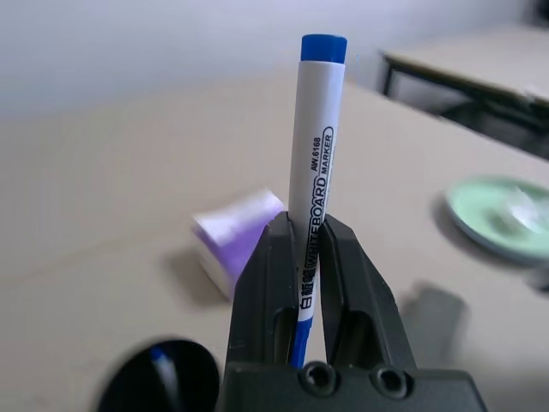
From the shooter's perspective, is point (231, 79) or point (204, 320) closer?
point (204, 320)

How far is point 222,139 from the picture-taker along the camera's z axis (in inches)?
28.80

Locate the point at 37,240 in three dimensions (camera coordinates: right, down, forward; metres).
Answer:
(-0.338, 0.047, 0.478)

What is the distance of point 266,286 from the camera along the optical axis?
0.090 m

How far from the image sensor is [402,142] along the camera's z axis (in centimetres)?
74.9

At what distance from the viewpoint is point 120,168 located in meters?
0.627

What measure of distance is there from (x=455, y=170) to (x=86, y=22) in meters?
0.949

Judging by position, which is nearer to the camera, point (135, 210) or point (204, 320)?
point (204, 320)

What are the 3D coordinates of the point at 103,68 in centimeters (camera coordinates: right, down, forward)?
(-46.7, -38.2, 91.8)

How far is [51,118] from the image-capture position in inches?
31.00

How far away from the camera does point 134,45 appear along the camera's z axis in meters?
0.936

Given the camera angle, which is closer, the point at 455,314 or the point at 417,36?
the point at 455,314

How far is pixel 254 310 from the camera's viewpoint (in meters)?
0.083

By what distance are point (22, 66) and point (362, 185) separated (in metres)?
0.862

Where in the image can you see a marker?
(312, 163)

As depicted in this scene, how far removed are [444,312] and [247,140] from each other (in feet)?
1.664

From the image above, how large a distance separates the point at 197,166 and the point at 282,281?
1.900 feet

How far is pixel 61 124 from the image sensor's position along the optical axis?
762 millimetres
